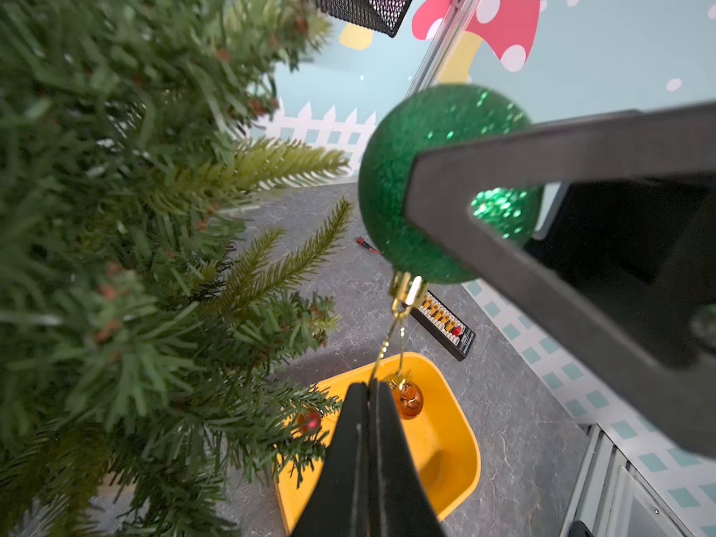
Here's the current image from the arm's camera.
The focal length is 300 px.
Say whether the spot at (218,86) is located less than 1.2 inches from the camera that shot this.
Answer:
Nope
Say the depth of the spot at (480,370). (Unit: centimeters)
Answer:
55.9 centimeters or so.
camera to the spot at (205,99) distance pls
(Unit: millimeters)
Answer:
Somewhere near 74 millimeters.
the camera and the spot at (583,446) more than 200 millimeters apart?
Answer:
Yep
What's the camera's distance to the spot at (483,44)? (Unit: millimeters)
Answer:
I'd estimate 588 millimeters.
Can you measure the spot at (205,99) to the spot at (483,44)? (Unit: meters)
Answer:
Around 0.704 meters, point to point.
